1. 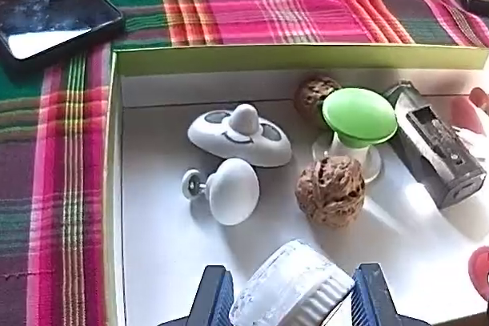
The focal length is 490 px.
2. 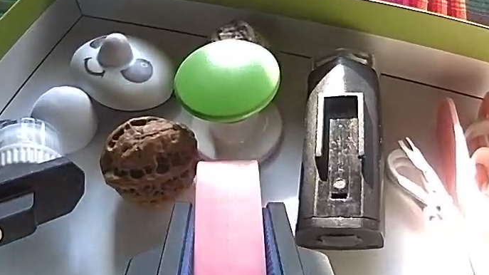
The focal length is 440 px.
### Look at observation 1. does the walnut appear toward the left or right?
right

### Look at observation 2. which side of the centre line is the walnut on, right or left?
left

